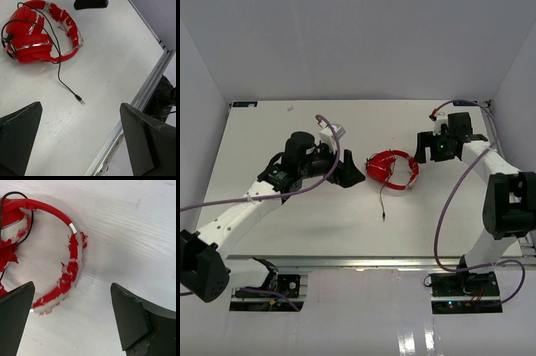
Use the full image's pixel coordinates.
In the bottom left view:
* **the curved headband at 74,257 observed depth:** 18.9 centimeters.
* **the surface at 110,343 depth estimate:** 23.7 centimeters.
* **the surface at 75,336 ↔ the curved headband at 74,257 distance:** 14.6 centimeters.
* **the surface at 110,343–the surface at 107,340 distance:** 0.8 centimeters.
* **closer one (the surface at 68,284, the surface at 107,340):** The surface at 68,284.
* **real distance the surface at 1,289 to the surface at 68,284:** 11.0 centimeters.
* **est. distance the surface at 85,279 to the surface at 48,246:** 7.8 centimeters.
